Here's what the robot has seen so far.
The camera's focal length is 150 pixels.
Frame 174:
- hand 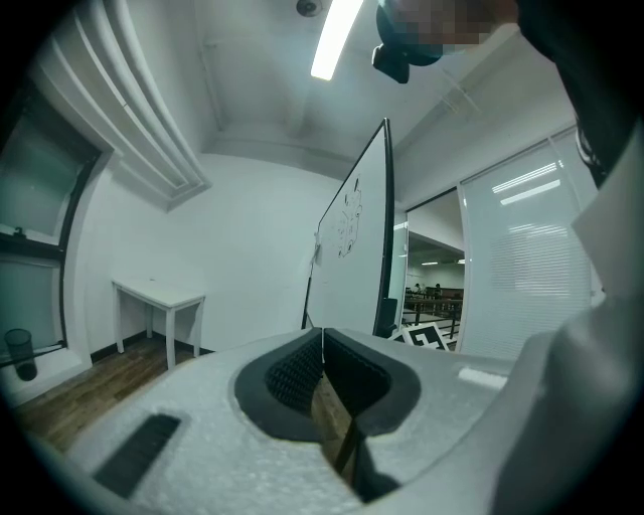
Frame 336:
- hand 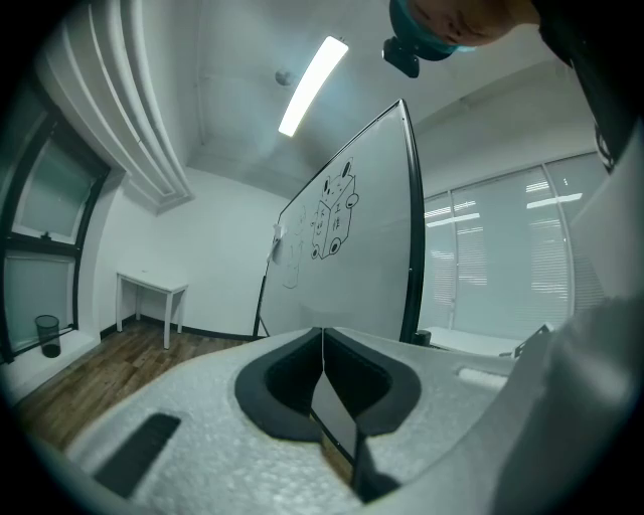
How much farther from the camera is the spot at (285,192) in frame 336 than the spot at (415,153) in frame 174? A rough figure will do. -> 71 cm
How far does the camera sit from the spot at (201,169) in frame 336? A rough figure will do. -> about 203 cm
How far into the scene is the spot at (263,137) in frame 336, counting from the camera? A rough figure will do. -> about 223 cm
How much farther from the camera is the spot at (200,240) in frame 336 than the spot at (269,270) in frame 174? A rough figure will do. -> 30 cm
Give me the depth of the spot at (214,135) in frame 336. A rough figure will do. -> about 204 cm
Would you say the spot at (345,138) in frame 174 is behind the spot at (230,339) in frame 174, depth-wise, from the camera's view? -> yes
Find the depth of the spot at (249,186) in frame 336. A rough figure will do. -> about 237 cm
